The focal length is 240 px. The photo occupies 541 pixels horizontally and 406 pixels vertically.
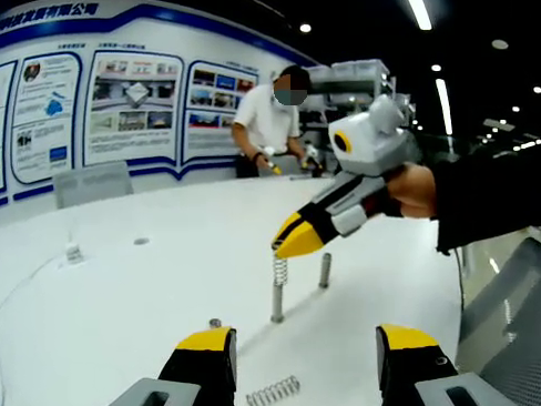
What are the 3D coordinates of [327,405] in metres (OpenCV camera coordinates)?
(0.045, 0.183, 0.150)

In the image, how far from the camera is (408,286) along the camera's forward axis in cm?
33.8

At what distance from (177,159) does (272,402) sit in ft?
8.101

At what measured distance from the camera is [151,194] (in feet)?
3.157

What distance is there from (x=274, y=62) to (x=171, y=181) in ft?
6.891

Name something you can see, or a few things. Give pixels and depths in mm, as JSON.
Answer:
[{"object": "loose spring", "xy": [274, 394], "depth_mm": 165}]

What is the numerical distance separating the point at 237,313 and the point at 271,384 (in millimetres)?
119

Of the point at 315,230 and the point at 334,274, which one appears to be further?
the point at 334,274

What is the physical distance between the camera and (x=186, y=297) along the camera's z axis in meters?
0.310

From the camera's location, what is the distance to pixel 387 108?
19.6cm

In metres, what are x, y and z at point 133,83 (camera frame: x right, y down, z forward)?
(-1.309, -1.116, 1.722)

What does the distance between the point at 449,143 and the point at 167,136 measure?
4713 millimetres

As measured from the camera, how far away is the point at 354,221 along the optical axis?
0.215 m

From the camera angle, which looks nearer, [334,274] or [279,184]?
[334,274]

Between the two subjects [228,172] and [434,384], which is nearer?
[434,384]

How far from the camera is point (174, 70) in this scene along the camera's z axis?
6.497 ft

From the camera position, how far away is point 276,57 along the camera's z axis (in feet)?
9.433

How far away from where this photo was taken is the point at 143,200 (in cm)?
86.6
